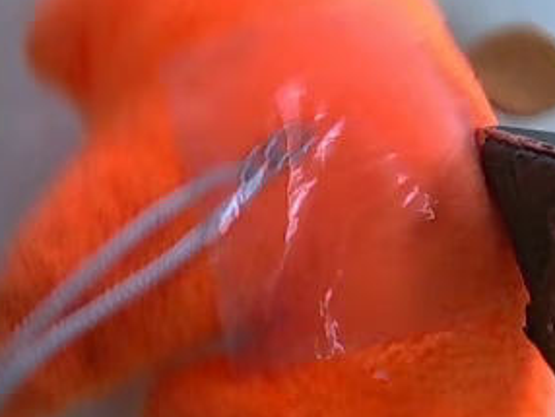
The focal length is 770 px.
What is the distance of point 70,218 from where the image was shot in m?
0.092

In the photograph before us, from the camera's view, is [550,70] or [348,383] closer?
[348,383]

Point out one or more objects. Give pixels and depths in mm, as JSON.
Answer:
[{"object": "orange toy", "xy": [288, 212], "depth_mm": 96}]

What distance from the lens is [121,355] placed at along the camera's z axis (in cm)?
9.2

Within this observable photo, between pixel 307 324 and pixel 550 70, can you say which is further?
pixel 550 70

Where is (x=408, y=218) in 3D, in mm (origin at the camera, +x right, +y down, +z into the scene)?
(16, 1, 100)

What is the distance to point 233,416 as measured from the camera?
94 millimetres

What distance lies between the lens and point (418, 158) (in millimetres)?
101

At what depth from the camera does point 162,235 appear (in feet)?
0.299

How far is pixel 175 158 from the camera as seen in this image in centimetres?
9.5

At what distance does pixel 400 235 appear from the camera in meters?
0.099

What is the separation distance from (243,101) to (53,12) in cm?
3.6

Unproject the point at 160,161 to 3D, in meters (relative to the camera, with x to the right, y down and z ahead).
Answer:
(-0.015, -0.006, 0.095)

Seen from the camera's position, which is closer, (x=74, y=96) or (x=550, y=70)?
(x=74, y=96)

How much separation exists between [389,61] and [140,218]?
0.129ft

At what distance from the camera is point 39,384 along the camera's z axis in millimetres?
91
